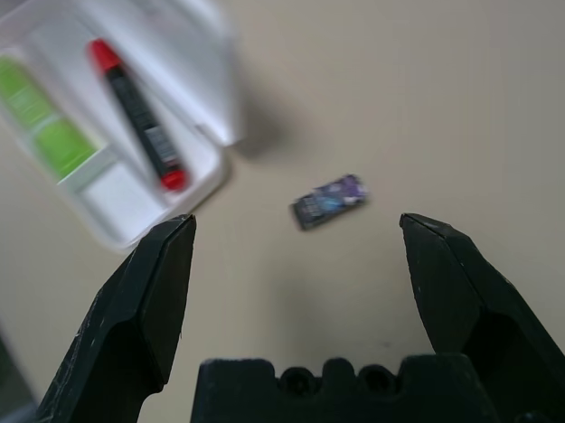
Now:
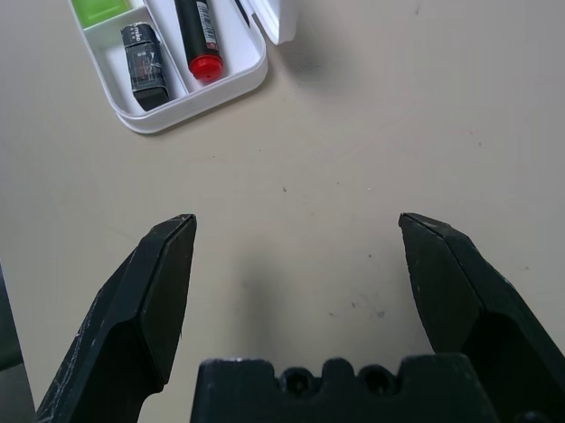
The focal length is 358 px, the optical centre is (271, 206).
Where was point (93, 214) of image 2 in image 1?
hidden
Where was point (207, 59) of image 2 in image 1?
[174, 174]
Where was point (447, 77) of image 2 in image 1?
[372, 126]
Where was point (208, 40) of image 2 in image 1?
[167, 158]
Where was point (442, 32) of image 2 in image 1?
[357, 90]
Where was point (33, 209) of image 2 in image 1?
[61, 350]
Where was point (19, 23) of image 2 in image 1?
[1, 190]
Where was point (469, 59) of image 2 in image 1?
[385, 105]
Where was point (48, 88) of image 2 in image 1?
[42, 238]
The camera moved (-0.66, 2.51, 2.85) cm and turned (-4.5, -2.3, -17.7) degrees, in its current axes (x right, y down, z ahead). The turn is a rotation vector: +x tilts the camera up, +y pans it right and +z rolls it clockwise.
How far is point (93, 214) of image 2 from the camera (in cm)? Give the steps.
In image 1: hidden, so can't triangulate
Depth: about 17.5 cm
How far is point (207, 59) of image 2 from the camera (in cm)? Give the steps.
In image 1: (174, 174)
Lens distortion: small
Corrected for the turn = (174, 174) rotated by (4.5, 2.3, 17.7) degrees = (207, 120)
Parallax in y = 120 - 59 = 61 px
Pixels from centre = 120 - 206 = -86 px
Depth = (focal length * move down - pixels from centre * move ahead) / parallax = (358 * 2.51 - (-86) * 2.85) / 61 = (898.58 - (-245.1)) / 61 = 1143.68 / 61 = 18.7 cm
